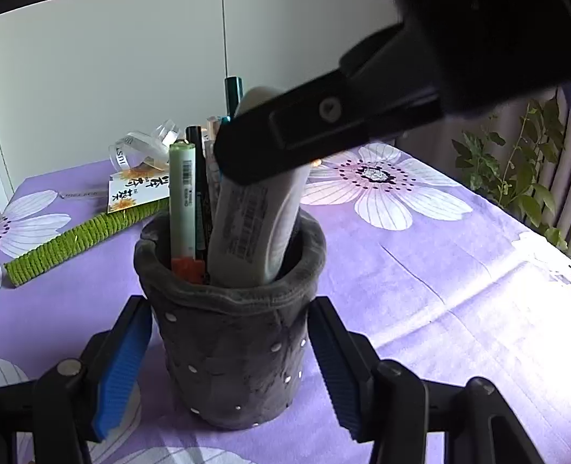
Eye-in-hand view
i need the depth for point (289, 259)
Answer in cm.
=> About 13.1 centimeters.
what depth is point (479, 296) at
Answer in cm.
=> About 23.6 centimeters.
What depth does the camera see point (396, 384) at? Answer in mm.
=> The depth is 74 millimeters.
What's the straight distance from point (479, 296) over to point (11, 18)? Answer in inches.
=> 32.6 inches
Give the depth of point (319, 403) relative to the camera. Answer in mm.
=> Around 165 millimeters.
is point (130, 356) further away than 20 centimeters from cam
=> no
